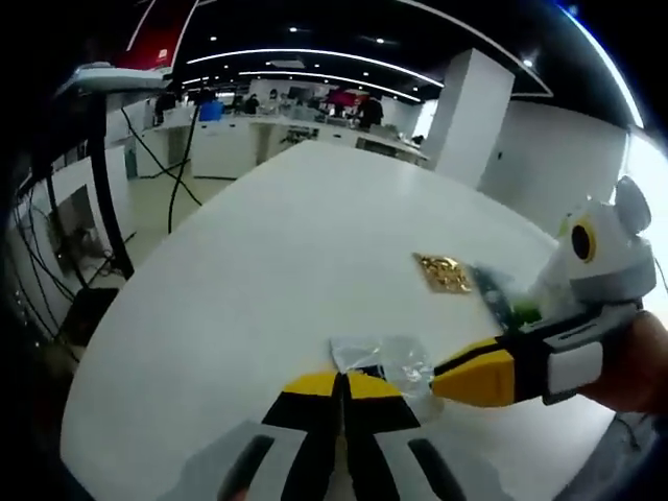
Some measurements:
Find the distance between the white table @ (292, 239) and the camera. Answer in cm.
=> 22.2 centimetres
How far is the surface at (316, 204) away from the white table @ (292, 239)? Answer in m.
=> 0.105 metres
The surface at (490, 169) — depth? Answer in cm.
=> 265.6 centimetres
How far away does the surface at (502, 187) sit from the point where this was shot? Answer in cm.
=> 240.9 centimetres
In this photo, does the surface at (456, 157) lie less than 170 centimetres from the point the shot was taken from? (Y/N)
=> N
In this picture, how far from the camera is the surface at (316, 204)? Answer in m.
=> 0.305 metres
